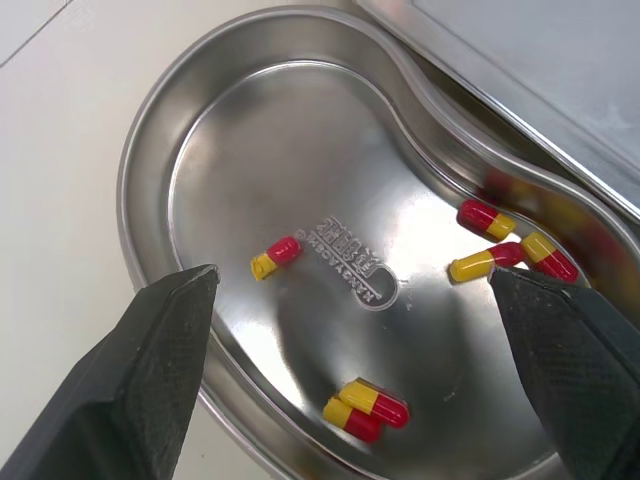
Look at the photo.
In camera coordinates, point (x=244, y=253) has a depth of 5.6 in.
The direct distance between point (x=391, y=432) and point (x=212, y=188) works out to 4.1 in.
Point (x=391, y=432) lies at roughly 4.7 in from the camera.
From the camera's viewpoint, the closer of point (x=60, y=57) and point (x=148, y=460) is point (x=148, y=460).
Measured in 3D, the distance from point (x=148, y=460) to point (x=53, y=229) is 5.4 in.
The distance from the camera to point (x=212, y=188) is 5.8 in.
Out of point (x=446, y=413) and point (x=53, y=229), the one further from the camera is point (x=53, y=229).
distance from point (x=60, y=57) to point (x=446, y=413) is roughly 8.8 in
